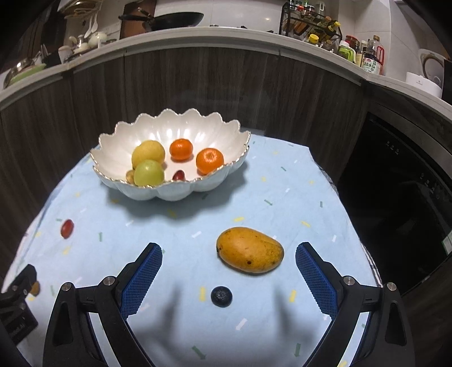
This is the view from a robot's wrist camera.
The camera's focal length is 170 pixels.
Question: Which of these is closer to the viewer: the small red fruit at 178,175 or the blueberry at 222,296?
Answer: Weighing the small red fruit at 178,175 against the blueberry at 222,296 for camera distance, the nearer is the blueberry.

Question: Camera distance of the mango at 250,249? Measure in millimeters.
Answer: Seen from the camera, the mango at 250,249 lies at a depth of 167 millimeters.

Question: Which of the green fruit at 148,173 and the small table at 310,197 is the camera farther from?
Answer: Given the green fruit at 148,173 and the small table at 310,197, the farther one from the lens is the small table.

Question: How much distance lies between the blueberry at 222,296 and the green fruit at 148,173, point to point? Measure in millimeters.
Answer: A straight line from the blueberry at 222,296 to the green fruit at 148,173 would be 183 millimeters long.

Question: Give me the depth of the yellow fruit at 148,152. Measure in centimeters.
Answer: The distance from the camera to the yellow fruit at 148,152 is 25.2 centimeters.

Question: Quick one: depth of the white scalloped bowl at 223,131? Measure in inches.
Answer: The z-distance from the camera to the white scalloped bowl at 223,131 is 13.9 inches.

